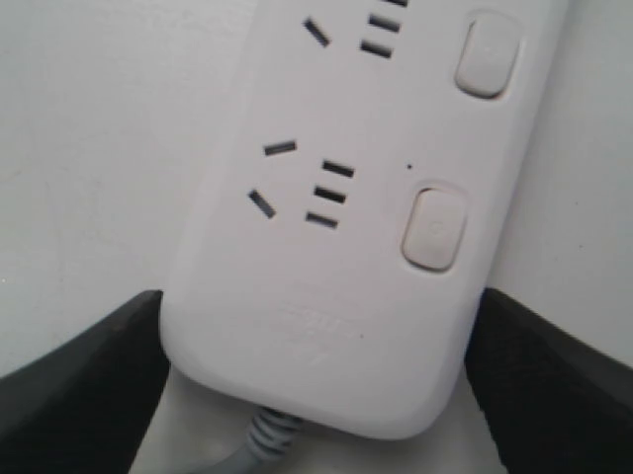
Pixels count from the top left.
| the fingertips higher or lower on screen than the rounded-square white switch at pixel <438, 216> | Lower |
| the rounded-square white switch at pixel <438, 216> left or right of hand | Right |
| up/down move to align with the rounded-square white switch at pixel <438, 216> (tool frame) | Up 3.3 cm |
